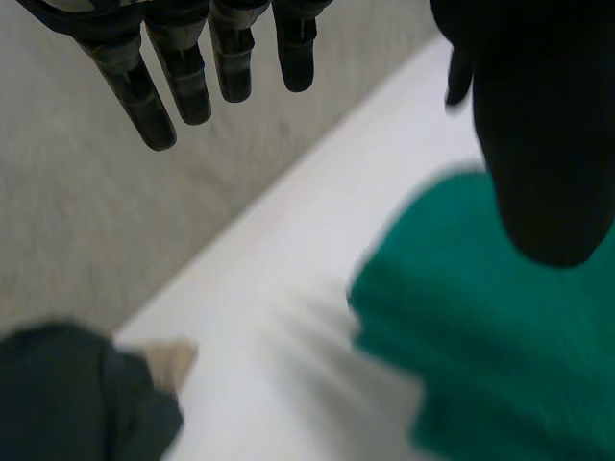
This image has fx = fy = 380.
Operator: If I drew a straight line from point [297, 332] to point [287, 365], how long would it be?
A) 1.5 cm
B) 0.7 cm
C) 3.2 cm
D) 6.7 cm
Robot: C)
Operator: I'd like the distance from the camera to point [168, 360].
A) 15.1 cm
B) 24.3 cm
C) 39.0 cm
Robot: C)
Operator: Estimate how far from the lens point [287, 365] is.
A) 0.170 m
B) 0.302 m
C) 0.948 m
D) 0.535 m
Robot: B)
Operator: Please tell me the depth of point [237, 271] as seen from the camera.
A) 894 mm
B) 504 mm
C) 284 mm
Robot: B)
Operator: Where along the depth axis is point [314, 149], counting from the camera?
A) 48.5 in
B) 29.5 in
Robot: B)
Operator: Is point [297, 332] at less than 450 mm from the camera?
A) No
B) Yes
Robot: B)
